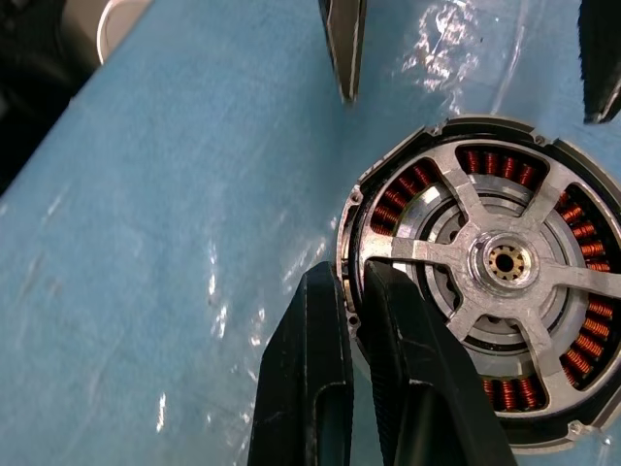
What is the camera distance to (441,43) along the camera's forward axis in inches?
7.00

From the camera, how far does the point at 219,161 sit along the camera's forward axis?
0.161 m

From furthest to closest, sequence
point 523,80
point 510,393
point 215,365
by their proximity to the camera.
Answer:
point 523,80 > point 215,365 > point 510,393

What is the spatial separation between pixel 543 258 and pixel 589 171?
0.029 meters

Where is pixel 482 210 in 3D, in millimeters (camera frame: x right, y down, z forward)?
(46, -7, 100)

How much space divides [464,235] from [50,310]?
148mm

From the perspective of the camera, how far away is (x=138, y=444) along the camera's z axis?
0.135 m

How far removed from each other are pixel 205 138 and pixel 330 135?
5.3 cm

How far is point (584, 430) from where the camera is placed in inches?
3.50

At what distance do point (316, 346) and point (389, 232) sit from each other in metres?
0.050

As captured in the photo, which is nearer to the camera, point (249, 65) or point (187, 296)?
point (187, 296)

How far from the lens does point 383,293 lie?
0.079m

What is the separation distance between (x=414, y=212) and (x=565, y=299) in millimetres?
43

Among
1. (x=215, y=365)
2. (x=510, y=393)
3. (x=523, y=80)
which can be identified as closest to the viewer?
(x=510, y=393)

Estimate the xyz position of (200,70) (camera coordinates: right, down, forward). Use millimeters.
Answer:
(-48, -76, 173)

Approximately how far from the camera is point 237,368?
14.1 centimetres

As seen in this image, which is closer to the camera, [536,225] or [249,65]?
[536,225]

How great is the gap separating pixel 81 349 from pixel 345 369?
121 millimetres

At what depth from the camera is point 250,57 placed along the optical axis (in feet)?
0.575

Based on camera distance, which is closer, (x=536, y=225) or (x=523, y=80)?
(x=536, y=225)

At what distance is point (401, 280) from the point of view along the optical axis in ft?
0.273

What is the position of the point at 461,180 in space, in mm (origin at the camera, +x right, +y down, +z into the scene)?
(42, -16, 103)

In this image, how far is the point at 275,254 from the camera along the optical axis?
15.1 cm
